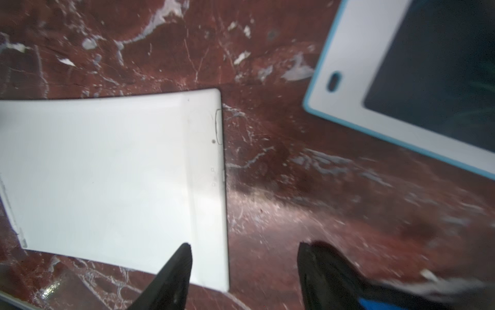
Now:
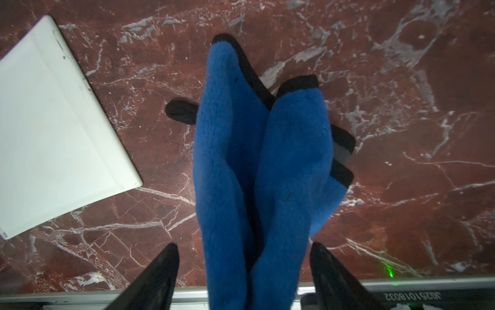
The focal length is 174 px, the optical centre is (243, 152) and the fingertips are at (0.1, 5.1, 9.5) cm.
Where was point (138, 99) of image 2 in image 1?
[276, 219]
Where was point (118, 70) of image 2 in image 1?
[271, 182]
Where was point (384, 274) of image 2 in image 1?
out of view
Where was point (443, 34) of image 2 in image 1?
out of view
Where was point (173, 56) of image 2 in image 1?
[351, 208]
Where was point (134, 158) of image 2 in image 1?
[233, 262]
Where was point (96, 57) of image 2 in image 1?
[251, 157]
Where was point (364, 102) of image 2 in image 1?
out of view
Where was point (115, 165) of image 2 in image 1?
[206, 260]
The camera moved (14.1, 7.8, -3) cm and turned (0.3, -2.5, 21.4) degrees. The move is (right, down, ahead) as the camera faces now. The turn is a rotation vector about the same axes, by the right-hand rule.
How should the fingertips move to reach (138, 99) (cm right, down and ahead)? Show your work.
Match in image 1: (276, 219)
Lens distortion: small
With the camera's turn undone = (276, 219) rotated by (-0.3, 2.5, -21.4) degrees = (307, 203)
Parallax in x = 307 − 138 = 169 px
Pixels from centre = 307 − 243 = 64 px
Depth = (focal length × move right − pixels from centre × move ahead) / parallax = (174 × 14.1 − 64 × (-3)) / 169 = (2453.4 − (-192)) / 169 = 2645.4 / 169 = 15.7 cm
Right of the camera ≈ -9.6 cm
Down from the camera ≈ -4.4 cm
From the fingertips = (right, down, depth) − fingertips = (-9.6, -4.4, 15.7) − (0.1, 5.1, 9.5) = (-9.7, -9.5, 6.2) cm
Would closing now pinch that exact spot? no
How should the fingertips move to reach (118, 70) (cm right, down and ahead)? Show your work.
Match in image 1: (271, 182)
Lens distortion: small
With the camera's turn undone = (271, 182) rotated by (-0.3, 2.5, -21.4) degrees = (288, 169)
Parallax in x = 288 − 118 = 170 px
Pixels from centre = 288 − 243 = 45 px
Depth = (focal length × move right − pixels from centre × move ahead) / parallax = (174 × 14.1 − 45 × (-3)) / 170 = (2453.4 − (-135)) / 170 = 2588.4 / 170 = 15.2 cm
Right of the camera ≈ -10.9 cm
Down from the camera ≈ -6.7 cm
From the fingertips = (right, down, depth) − fingertips = (-10.9, -6.7, 15.2) − (0.1, 5.1, 9.5) = (-11.0, -11.8, 5.7) cm
Would closing now pinch that exact spot? no
